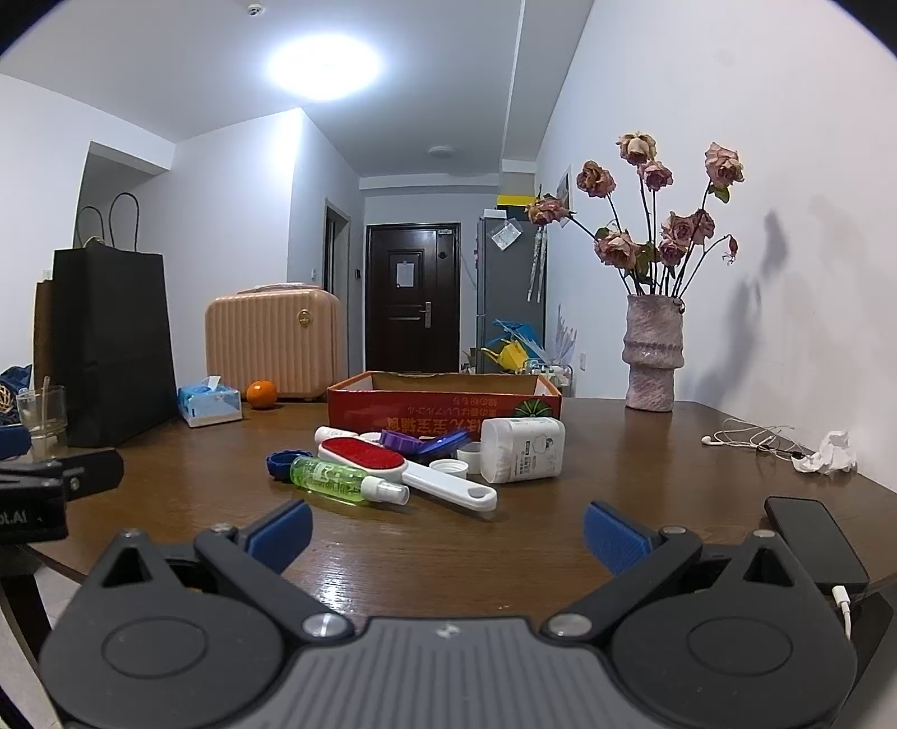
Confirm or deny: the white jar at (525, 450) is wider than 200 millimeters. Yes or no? No.
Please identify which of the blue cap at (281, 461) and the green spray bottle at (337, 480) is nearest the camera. The green spray bottle.
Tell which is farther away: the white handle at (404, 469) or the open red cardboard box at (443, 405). The open red cardboard box.
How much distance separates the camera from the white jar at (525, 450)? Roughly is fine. Approx. 425 millimeters.
